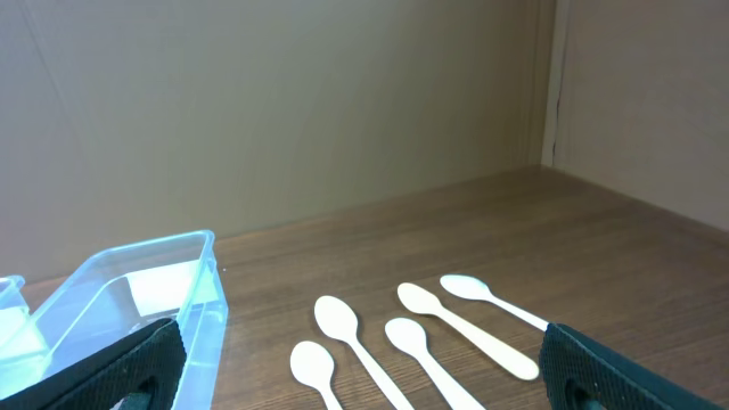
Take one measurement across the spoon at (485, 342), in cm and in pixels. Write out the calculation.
True size ≈ 16.5 cm
Opposite edges: (397, 287), (538, 375)
Size in pixels = √((538 − 397)² + (375 − 287)²) = 166 px
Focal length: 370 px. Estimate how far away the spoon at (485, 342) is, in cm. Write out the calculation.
Depth = focal length × true size / size in pixels = 370 × 16.5 / 166 = 36.8 cm
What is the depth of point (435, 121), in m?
0.64
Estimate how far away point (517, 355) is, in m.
0.32
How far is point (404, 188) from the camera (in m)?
0.67
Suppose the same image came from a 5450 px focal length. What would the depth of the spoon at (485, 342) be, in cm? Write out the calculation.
Depth = focal length × true size / size in pixels = 5450 × 16.5 / 166 = 541.7 cm
